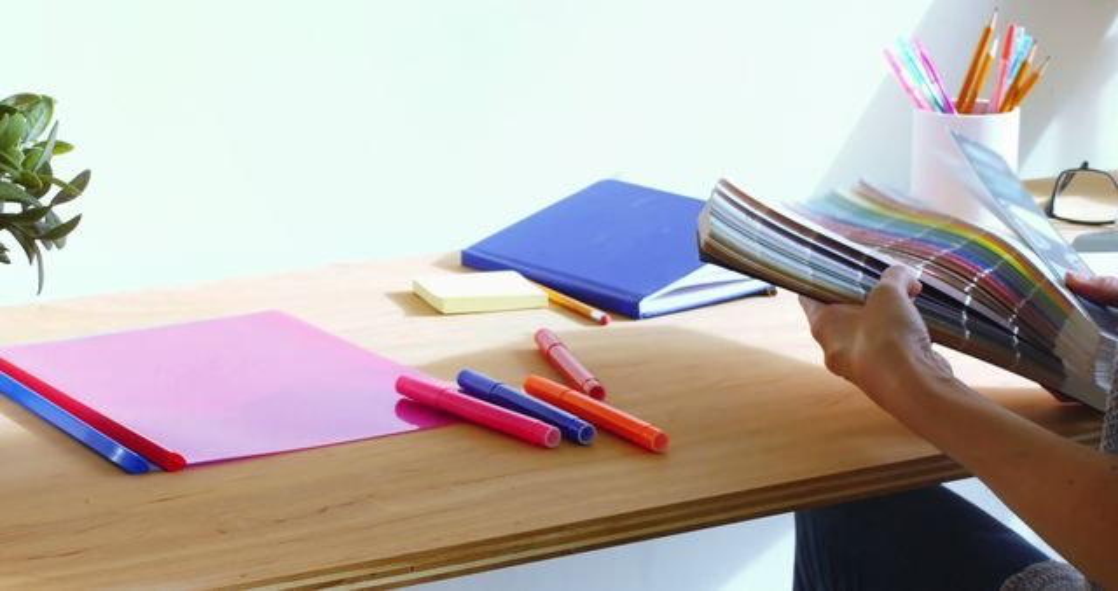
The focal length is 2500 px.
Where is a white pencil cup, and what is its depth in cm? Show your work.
Position in the image: (951, 163)
Edge pixels: (931, 207), (984, 102)
Size in the image = √((984 - 931)² + (207 - 102)²) = 118 px
True size ≈ 9.3 cm
Distance = focal length · true size / size in the image = 2500 · 9.3 / 118 = 197.0 cm
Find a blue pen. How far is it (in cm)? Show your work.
Position in the image: (524, 404)
Edge pixels: (458, 375), (593, 436)
Size in the image = √((593 - 458)² + (436 - 375)²) = 148 px
True size ≈ 9.2 cm
Distance = focal length · true size / size in the image = 2500 · 9.2 / 148 = 155.4 cm
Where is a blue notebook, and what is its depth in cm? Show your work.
Position in the image: (615, 250)
Edge pixels: (465, 250), (769, 285)
Size in the image = √((769 - 465)² + (285 - 250)²) = 306 px
True size ≈ 22.6 cm
Distance = focal length · true size / size in the image = 2500 · 22.6 / 306 = 184.6 cm
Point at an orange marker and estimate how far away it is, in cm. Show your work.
Position in the image: (598, 413)
Edge pixels: (524, 380), (666, 444)
Size in the image = √((666 - 524)² + (444 - 380)²) = 156 px
True size ≈ 9.6 cm
Distance = focal length · true size / size in the image = 2500 · 9.6 / 156 = 153.8 cm
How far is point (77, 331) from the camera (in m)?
1.704
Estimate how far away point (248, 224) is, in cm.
203.0
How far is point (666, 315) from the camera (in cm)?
177.3
